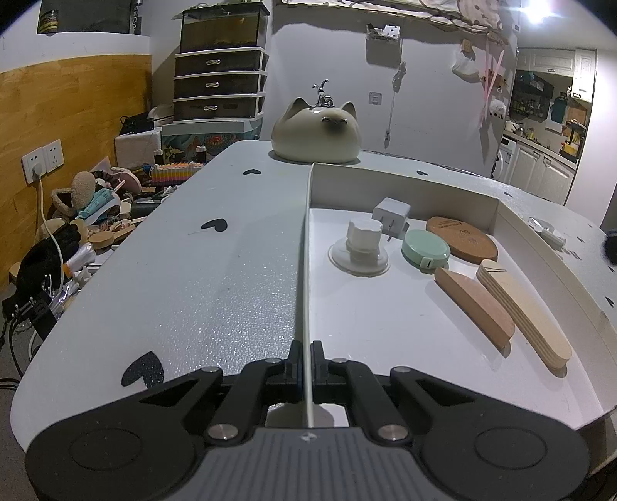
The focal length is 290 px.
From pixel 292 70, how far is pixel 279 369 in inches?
49.39

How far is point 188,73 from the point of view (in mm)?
779

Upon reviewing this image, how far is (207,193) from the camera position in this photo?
1.166 feet

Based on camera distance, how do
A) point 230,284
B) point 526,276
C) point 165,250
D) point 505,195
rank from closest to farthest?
point 230,284 < point 165,250 < point 526,276 < point 505,195

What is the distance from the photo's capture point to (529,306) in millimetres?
202

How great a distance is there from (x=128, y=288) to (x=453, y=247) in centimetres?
31.6

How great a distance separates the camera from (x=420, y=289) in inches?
9.16

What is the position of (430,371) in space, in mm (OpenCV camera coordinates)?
(79, 58, 167)

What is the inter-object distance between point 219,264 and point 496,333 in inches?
9.14

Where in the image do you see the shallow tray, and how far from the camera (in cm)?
(405,185), 33.0 cm

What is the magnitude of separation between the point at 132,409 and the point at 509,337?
22.7 centimetres

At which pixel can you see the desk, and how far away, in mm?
(216,277), 224 mm

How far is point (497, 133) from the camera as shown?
1.032 m

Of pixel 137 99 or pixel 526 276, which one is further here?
pixel 137 99

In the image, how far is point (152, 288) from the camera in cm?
20.6

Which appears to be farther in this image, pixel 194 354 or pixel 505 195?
pixel 505 195

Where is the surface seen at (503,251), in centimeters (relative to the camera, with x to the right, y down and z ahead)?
(25.4, -3.9, 31.2)

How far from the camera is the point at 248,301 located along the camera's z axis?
0.207 metres

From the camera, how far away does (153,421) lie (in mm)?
59
